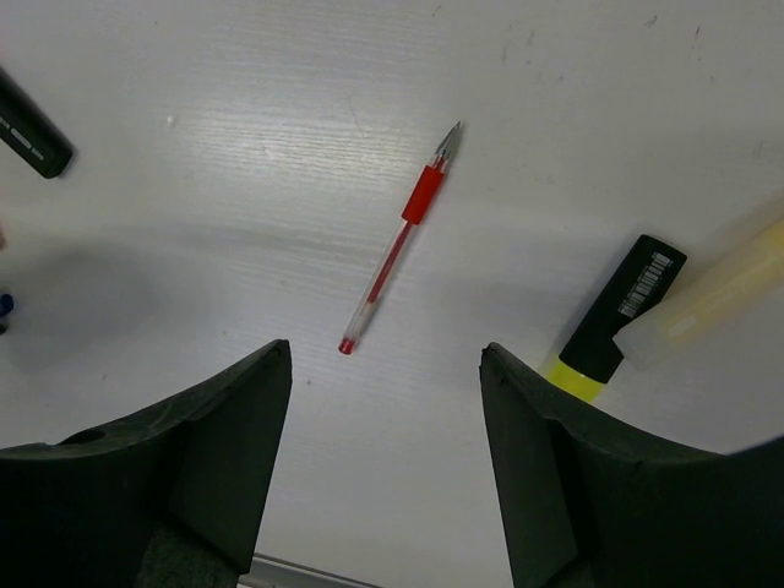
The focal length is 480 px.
From the end effector fingertips to the yellow highlighter at x=750, y=272 it is 0.169 metres.
Relative to the gripper, the thin red pen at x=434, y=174 is on the right.
In the gripper's forward direction, the gap from the tips to the thin red pen measures 0.116 metres.
Ignoring sideways offset, the yellow-black highlighter at x=589, y=360 is ahead of the fingertips along the tool axis by 0.045 metres.
With respect to the gripper tips, the lateral displacement of the yellow-black highlighter at x=589, y=360 is 0.098 metres to the right.
